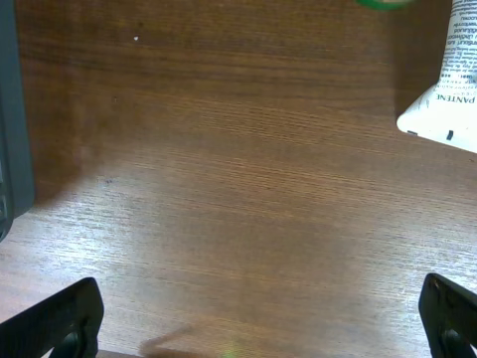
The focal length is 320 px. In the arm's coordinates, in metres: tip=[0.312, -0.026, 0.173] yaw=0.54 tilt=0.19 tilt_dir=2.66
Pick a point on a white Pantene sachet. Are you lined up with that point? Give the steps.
White Pantene sachet: pixel (459, 114)
Where the gripper would land: (284, 156)
Gap right in the image ≈ 0.112 m
Gap up in the image ≈ 0.041 m
Image right, in the arm's axes = (cos(yaw), sin(yaw)) = (cos(0.54), sin(0.54)) = (0.858, 0.514)
Image up, in the arm's axes = (-sin(yaw), cos(yaw)) = (-0.514, 0.858)
Move = gap right × image right + gap up × image up = 0.112 × (0.858, 0.514) + 0.041 × (-0.514, 0.858) = (0.075, 0.093) m
Goal = tip + move = (0.312, -0.026) + (0.075, 0.093) = (0.387, 0.067) m
Length of the move = √(0.075² + 0.093²) = 0.119 m
Lined up (within 0.02 m)? 0.119 ≥ 0.02, so no
